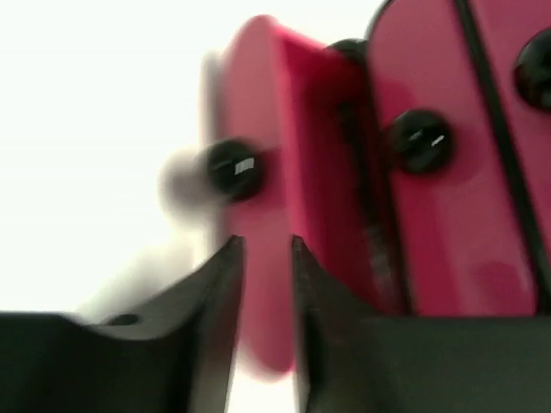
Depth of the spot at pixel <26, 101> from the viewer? Approximately 17.7 cm
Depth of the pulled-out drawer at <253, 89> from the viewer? Approximately 20.9 cm
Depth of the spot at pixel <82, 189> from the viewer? Approximately 18.0 cm
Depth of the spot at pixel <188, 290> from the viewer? Approximately 9.5 cm
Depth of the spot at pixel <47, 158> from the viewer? Approximately 17.5 cm
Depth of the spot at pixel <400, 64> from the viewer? Approximately 20.7 cm
